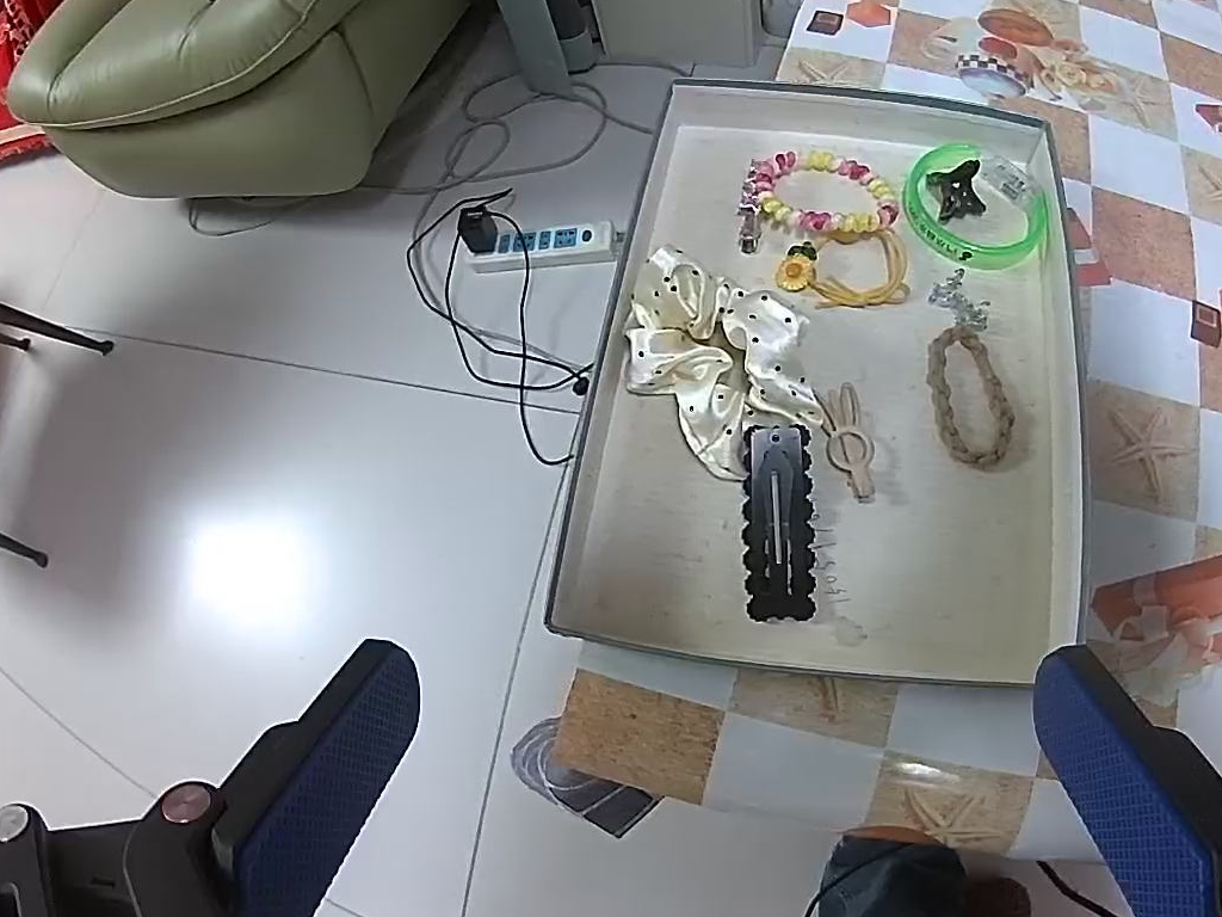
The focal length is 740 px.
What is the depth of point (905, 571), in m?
0.30
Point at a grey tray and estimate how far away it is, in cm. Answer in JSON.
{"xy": [809, 660], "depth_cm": 28.9}
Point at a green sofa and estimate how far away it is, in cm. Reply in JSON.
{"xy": [259, 13], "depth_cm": 63.9}
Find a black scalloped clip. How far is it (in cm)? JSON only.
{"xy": [781, 527], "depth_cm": 30.2}
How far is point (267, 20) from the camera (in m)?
0.64
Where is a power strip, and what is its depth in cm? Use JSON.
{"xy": [545, 244], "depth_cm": 103.5}
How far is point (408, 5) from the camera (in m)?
0.85
